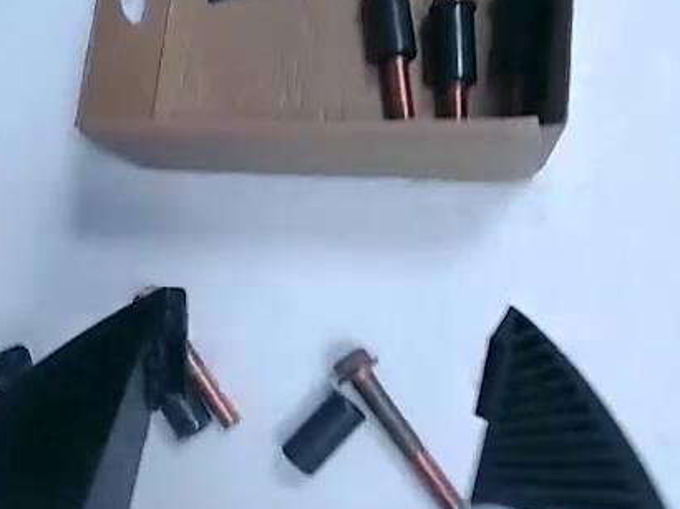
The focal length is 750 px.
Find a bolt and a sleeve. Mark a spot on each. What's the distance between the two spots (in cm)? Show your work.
Bolt: pixel (398, 436), depth ≈ 29.6 cm
Sleeve: pixel (315, 436), depth ≈ 30.4 cm
Gap in the image plane ≈ 3.2 cm
Depth gap = 30.4 − 29.6 = 0.8 cm
Total distance = √(gap in the image plane² + depth gap²) = √(3.2² + 0.8²) = 3.3 cm
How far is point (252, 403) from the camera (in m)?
0.326
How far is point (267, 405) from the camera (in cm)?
32.4
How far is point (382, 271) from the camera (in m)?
0.322
